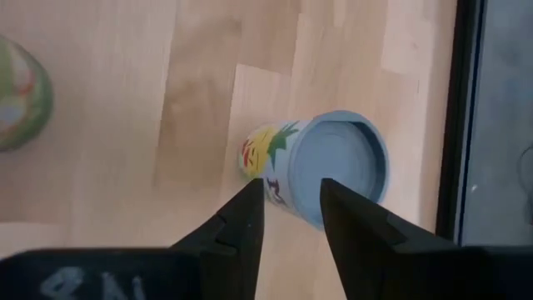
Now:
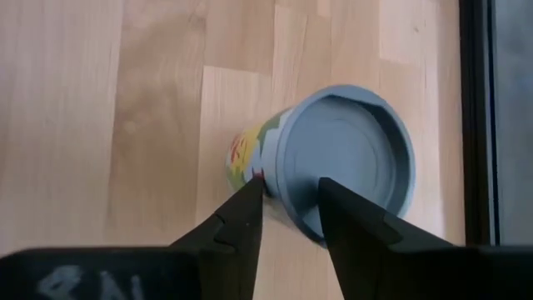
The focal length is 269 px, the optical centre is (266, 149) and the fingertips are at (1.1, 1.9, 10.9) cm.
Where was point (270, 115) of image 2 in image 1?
[283, 119]
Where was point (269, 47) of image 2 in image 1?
[291, 51]
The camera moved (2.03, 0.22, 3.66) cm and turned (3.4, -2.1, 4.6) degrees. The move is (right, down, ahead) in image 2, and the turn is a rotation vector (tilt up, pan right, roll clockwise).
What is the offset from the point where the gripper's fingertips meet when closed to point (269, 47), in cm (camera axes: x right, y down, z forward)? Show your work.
In image 1: (291, 51)
Lens distortion: small
Without the rotation = (291, 51) rotated by (-3.4, 2.1, -4.6) degrees = (293, 66)
Shift in x = 293 − 269 = 24 px
Pixels from centre = 293 − 266 = 27 px
Depth = (focal length × move right − pixels from centre × move ahead) ÷ shift = (269 × 2.03 − 27 × 3.66) ÷ 24 = (546.07 − 98.82) ÷ 24 = 447.25 ÷ 24 = 18.6 cm
Right of the camera = (x − centre x) × depth ÷ focal length = (269 − 266) × 18.6 ÷ 269 = 0.2 cm
Down from the camera = (y − centre y) × depth ÷ focal length = (47 − 149) × 18.6 ÷ 269 = -7.1 cm
From the fingertips = (right, down, depth) − fingertips = (0.2, -7.1, 18.6) − (1.1, 1.9, 10.9) = (-0.9, -9.0, 7.7) cm
Between the fingers? no
